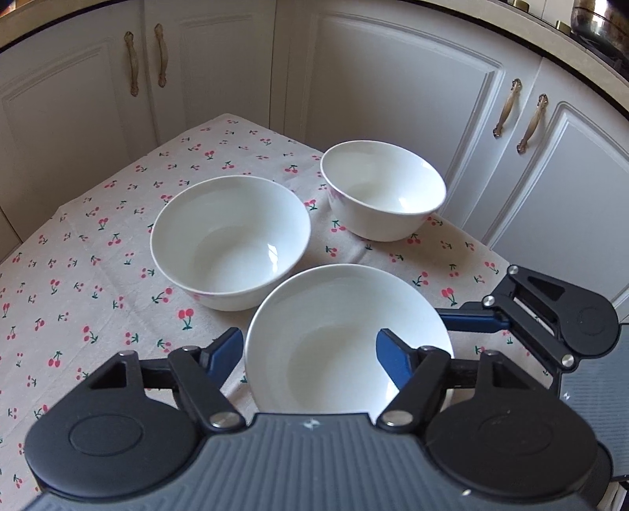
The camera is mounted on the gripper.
the cherry-print tablecloth at (x=98, y=275) distance from the spot at pixel (x=469, y=451) ... 278 millimeters
the spot at pixel (x=286, y=17) distance to camera ... 565 millimeters
the cherry-print tablecloth at (x=98, y=275) observed depth ... 210 millimeters
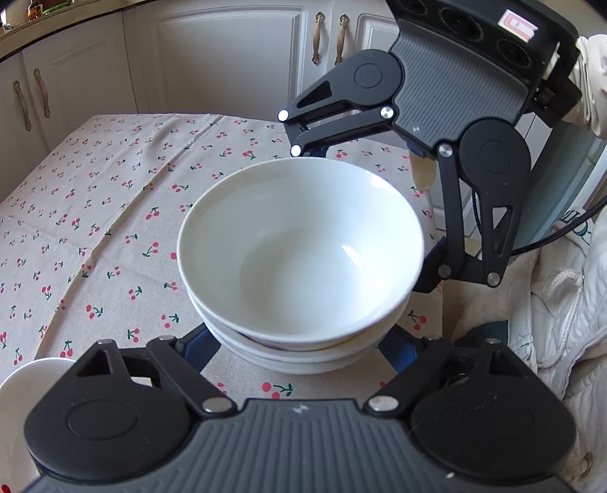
the spot at pixel (x=356, y=265) distance from the spot at pixel (x=269, y=123) ... 291 millimeters
the spot at pixel (x=269, y=123) distance to camera ... 364 millimeters
the spot at pixel (x=351, y=239) observed depth ... 160 millimeters
